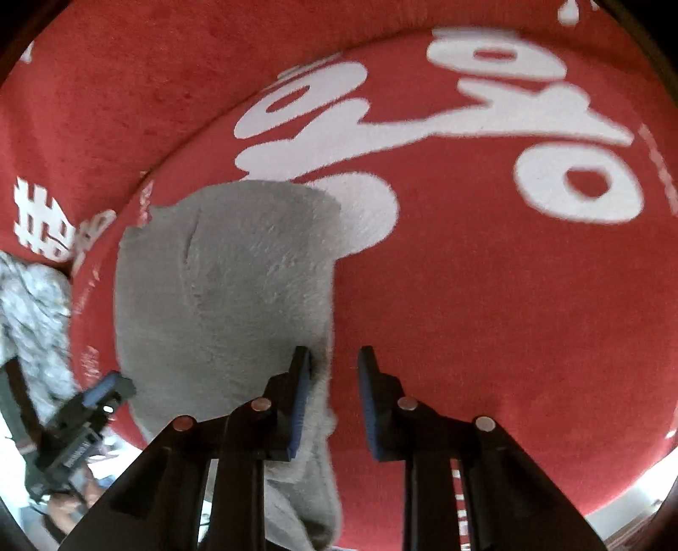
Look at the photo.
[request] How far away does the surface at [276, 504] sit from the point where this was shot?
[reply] 14.0 cm
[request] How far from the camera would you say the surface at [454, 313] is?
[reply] 14.4 cm
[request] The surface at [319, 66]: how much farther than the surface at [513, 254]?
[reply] 7.0 cm
